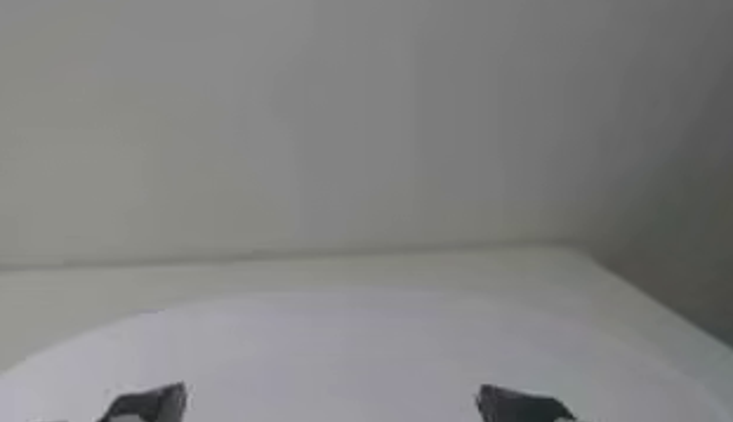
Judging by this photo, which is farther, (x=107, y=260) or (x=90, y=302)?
(x=107, y=260)

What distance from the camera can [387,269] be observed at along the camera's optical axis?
24.87 inches

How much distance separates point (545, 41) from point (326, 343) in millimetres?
351

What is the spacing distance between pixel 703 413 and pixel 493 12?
0.402 metres

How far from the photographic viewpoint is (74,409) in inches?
13.65

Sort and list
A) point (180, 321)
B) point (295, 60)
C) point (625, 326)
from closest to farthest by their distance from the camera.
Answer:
point (180, 321) → point (625, 326) → point (295, 60)

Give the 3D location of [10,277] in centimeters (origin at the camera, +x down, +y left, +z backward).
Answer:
(5.4, 29.4, -61.2)

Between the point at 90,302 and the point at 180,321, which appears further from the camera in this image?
the point at 90,302

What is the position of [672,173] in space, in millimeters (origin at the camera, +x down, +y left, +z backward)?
(-33, -267, -702)

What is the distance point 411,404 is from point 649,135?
0.409 meters

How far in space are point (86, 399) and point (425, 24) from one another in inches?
16.30

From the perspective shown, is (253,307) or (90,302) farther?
(90,302)

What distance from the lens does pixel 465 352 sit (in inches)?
16.91

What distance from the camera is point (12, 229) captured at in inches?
24.56

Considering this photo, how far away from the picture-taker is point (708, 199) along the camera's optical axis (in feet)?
2.338

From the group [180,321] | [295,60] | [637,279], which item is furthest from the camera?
[637,279]

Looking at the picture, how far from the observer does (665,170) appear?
700mm

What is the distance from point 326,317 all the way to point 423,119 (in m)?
0.254

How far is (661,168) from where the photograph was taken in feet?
2.294

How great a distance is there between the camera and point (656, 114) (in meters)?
0.688

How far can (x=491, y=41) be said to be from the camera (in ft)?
2.136

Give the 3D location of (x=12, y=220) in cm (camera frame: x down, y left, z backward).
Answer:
(0.8, 29.6, -62.2)

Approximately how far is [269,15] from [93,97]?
15.8 cm
